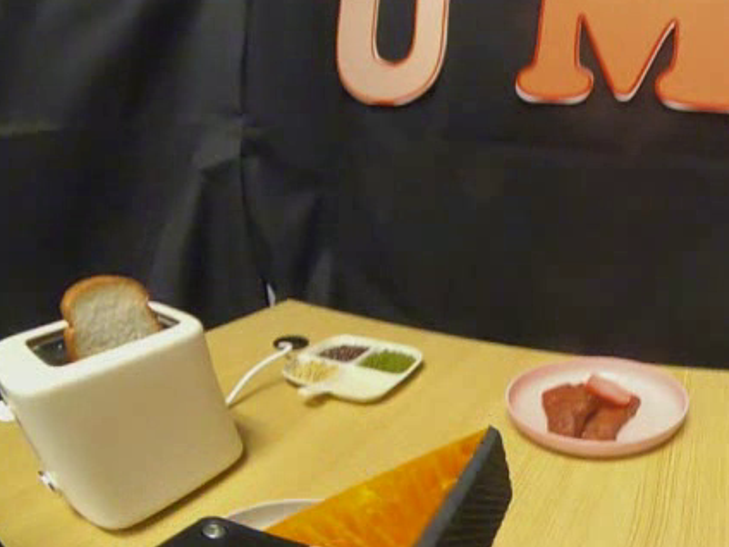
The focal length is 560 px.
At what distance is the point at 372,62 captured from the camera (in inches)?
39.99

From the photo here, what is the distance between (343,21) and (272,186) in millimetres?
433

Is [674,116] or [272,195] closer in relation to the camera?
[674,116]

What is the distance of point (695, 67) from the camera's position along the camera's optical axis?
61.3cm

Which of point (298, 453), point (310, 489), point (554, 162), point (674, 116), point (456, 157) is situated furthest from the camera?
point (456, 157)

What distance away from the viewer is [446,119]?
36.27 inches

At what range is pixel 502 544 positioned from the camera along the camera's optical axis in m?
0.404

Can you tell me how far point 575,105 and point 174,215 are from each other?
918 millimetres

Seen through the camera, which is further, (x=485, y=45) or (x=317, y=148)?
(x=317, y=148)

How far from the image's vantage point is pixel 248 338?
0.891m

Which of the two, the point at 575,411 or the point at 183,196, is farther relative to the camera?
the point at 183,196

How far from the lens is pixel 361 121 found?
1.054 metres

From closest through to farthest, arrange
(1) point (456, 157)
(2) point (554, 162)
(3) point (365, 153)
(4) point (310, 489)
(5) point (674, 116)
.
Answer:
(4) point (310, 489) < (5) point (674, 116) < (2) point (554, 162) < (1) point (456, 157) < (3) point (365, 153)

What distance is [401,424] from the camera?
613 millimetres

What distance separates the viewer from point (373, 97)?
1032mm

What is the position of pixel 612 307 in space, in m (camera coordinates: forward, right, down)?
(0.797, 0.373, 0.063)

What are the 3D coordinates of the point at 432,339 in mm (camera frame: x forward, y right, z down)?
(832, 97, 110)

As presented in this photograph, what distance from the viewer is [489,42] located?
32.67 inches

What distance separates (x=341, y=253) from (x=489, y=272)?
369mm

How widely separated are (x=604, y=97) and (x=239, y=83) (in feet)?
2.884

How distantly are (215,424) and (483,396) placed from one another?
0.320 m

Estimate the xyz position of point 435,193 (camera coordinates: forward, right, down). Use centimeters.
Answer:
(97.4, 12.3, -15.8)

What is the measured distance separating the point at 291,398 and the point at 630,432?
400 millimetres
